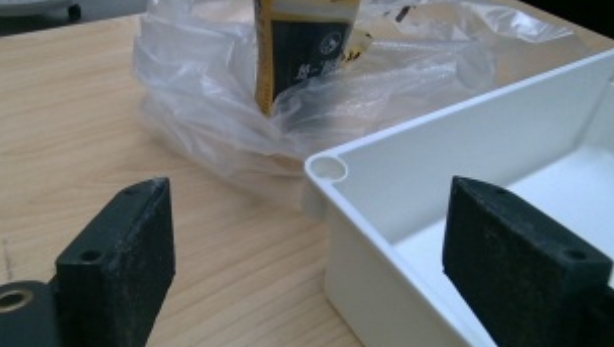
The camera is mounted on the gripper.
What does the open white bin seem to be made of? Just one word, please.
Plastic
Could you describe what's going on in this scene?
Two dark gripper fingers reach over a light wood-grain tabletop, with the corner of an open white bin between them. Behind the bin lies a crumpled clear plastic bag, with a black and yellow-gold package standing by it.
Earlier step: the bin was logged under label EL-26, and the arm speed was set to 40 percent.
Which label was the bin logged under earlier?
The bin was logged under label EL-26.
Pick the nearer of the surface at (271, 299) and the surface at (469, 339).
the surface at (469, 339)
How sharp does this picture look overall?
Somewhat soft and grainy
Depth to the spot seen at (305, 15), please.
around 22.4 cm
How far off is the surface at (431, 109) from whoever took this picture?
around 23.6 cm
